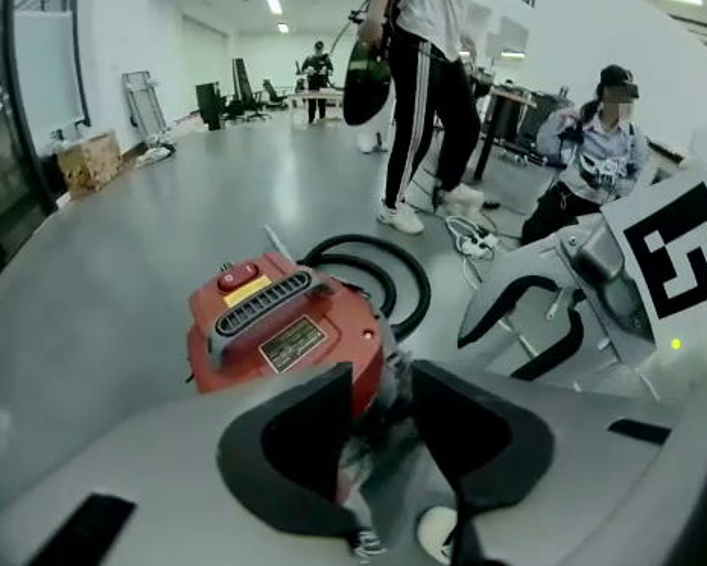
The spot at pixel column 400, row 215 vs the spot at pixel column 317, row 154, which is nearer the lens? the spot at pixel column 400, row 215
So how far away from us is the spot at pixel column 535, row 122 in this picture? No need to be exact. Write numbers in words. seven feet
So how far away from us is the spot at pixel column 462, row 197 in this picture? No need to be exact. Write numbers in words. four feet
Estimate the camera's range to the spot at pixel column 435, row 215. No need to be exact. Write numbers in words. four feet
